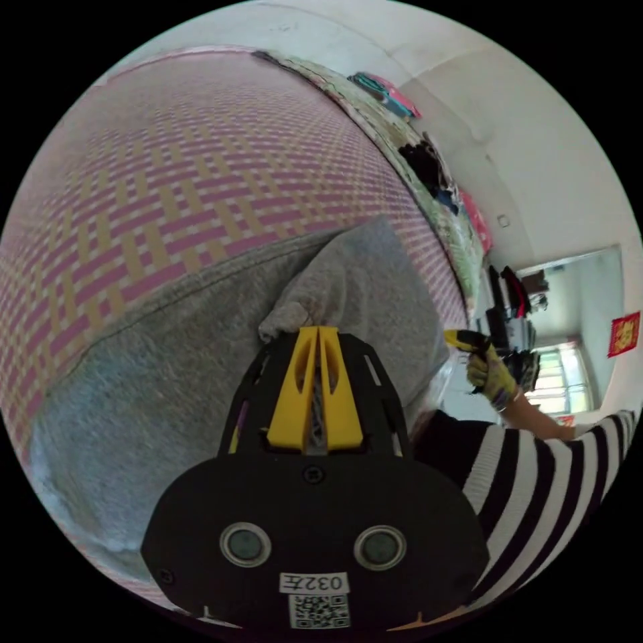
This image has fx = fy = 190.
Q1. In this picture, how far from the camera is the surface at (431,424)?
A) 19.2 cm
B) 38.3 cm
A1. B)

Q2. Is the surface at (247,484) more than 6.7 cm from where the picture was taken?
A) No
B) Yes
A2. A)

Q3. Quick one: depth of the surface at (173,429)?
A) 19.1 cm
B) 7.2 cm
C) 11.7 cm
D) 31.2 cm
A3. C)

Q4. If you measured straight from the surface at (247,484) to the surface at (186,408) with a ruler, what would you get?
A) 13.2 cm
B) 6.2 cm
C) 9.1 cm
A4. A)

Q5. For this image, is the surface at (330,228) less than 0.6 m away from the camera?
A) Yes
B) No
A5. A)

